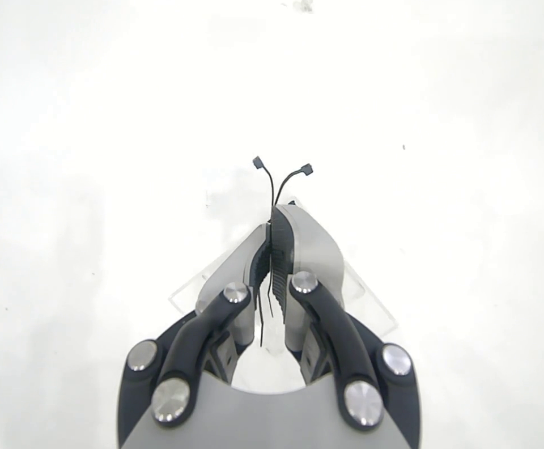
1. Point to a white table.
x=54, y=111
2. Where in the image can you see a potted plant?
I can't see the potted plant here.
3. How far from the camera would you say point x=307, y=352 is?
Point x=307, y=352 has a depth from the camera of 8.7 cm.
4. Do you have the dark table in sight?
no
5. How far off is point x=47, y=212 from whoever took this picture?
The distance between the lens and point x=47, y=212 is 17.8 cm.
